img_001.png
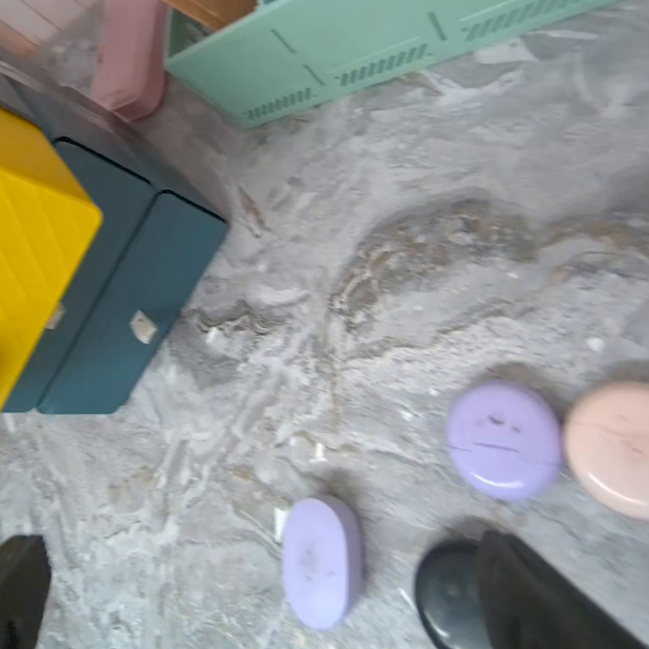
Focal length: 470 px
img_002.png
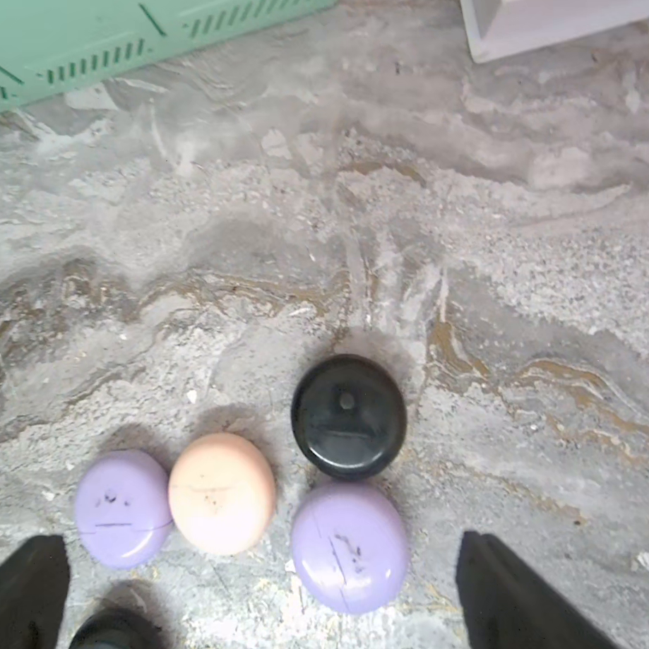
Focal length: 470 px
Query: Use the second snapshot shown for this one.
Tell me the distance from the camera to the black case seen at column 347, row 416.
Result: ~199 mm
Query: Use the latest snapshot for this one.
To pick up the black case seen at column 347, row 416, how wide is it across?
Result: ~49 mm
